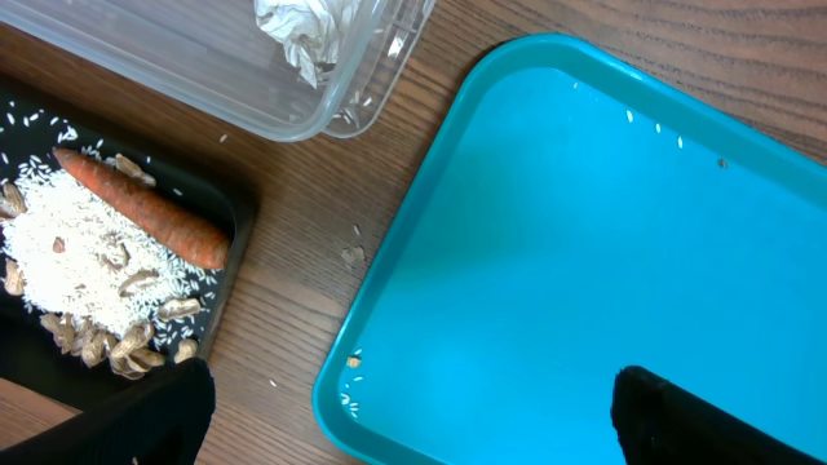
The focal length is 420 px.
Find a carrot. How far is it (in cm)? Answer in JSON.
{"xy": [178, 230], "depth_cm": 25.1}
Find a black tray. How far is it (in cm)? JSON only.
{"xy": [53, 373], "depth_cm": 30.6}
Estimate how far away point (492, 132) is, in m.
0.247
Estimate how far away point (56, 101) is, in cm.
26.7
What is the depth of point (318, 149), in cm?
25.9
